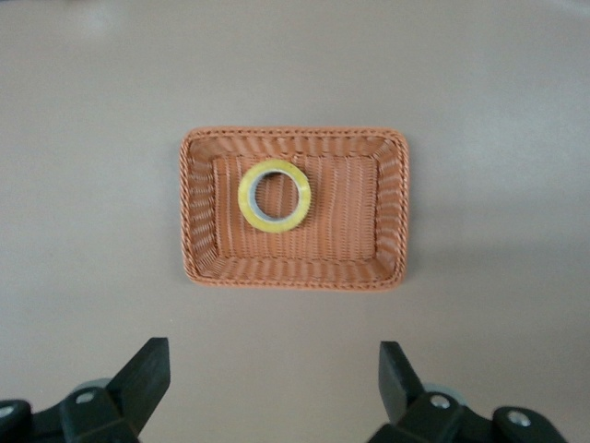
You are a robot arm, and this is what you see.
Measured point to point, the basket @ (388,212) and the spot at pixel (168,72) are 43.0 cm apart.
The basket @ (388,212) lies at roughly 55.8 cm from the camera.
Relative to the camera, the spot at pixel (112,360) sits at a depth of 65.0 cm.
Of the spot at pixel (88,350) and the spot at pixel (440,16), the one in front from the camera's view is the spot at pixel (440,16).
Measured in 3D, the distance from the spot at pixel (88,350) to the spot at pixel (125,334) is 8.1 cm.
